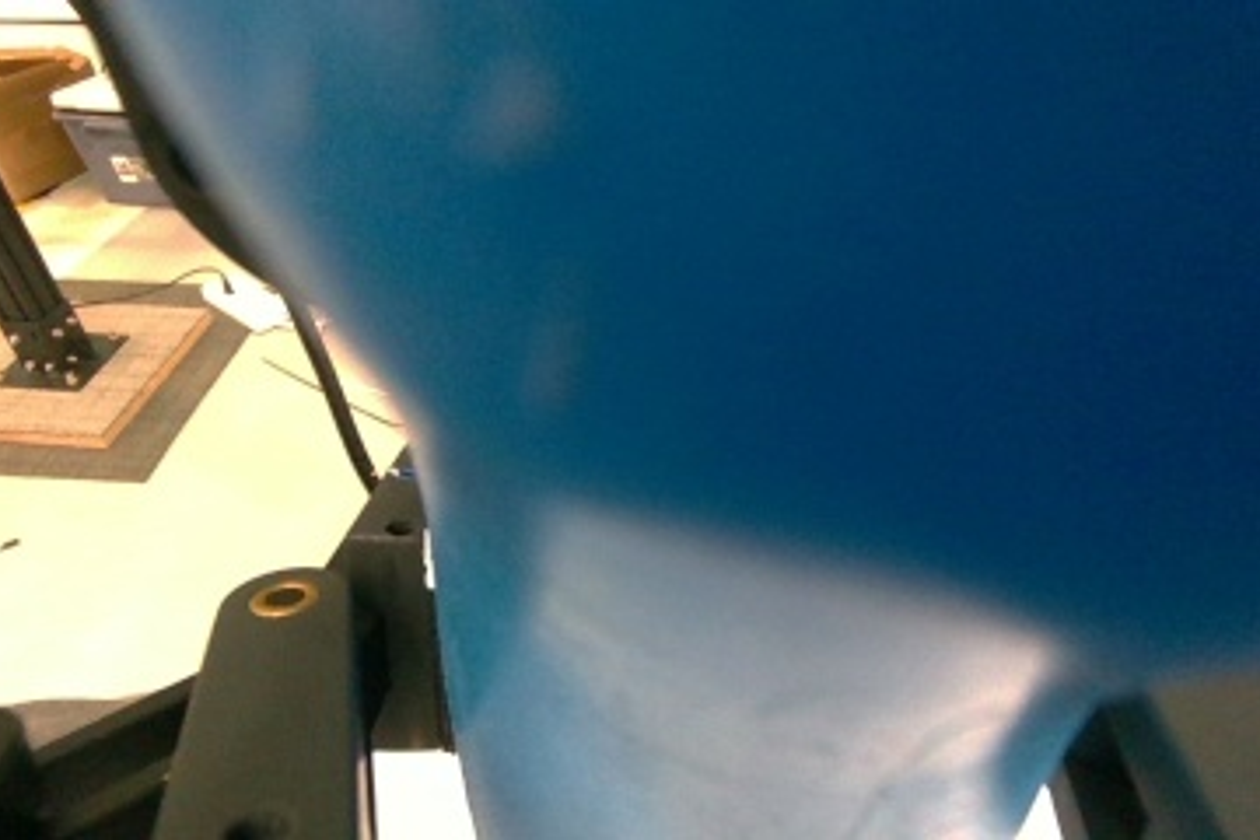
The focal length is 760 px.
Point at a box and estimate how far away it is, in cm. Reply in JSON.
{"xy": [15, 75], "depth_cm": 200.9}
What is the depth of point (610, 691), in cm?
6.8
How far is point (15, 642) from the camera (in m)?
1.042
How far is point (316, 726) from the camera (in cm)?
6.1
